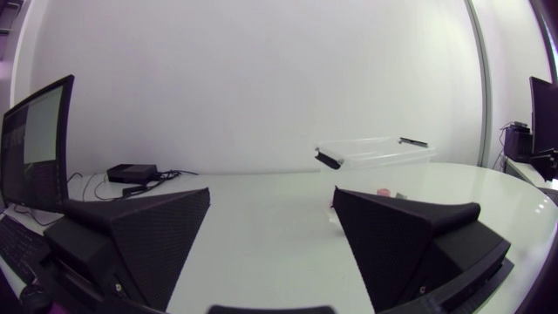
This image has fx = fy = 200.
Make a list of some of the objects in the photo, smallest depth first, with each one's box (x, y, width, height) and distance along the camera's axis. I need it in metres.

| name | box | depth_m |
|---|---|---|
| clear plastic storage box | [316, 137, 120, 33] | 0.506 |
| black power adapter box | [107, 164, 51, 21] | 0.686 |
| black cable | [112, 170, 69, 31] | 0.759 |

